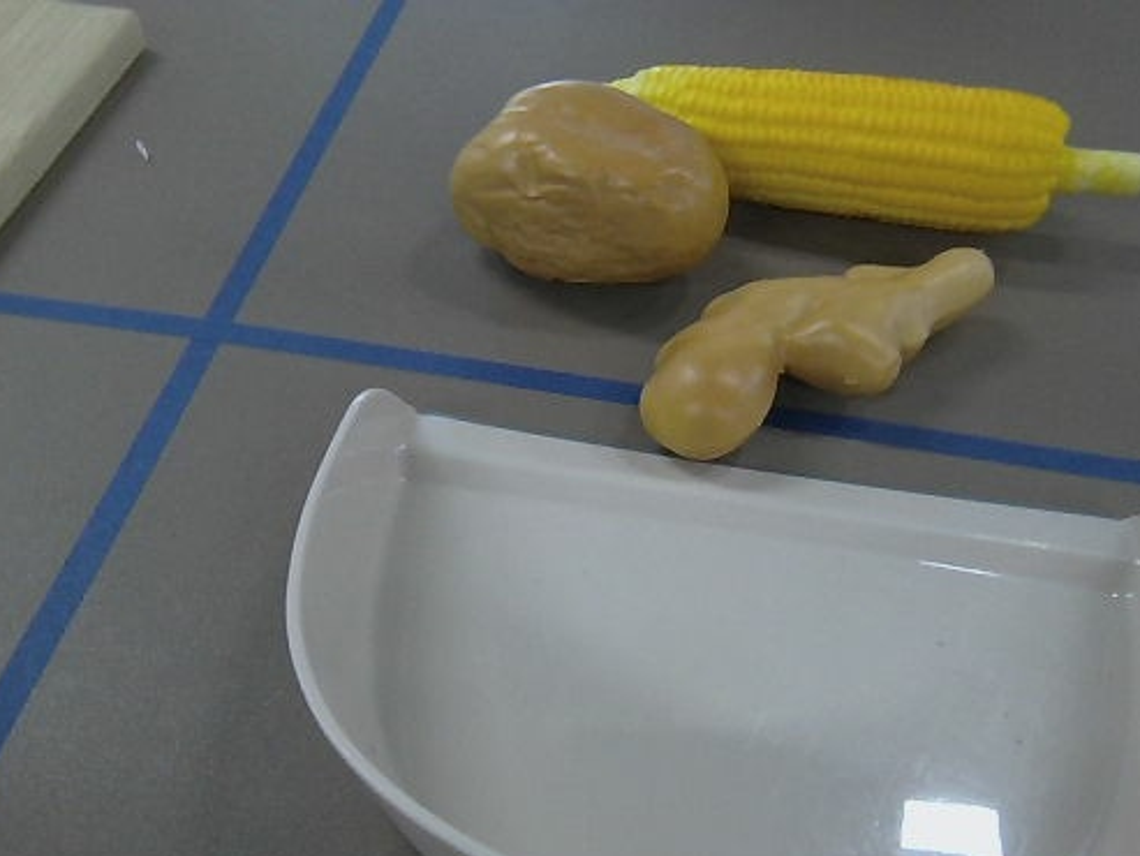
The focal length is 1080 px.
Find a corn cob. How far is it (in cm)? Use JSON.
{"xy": [849, 144], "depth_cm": 36.8}
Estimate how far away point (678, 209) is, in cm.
34.2
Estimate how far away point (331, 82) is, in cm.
45.0
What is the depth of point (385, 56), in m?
0.463
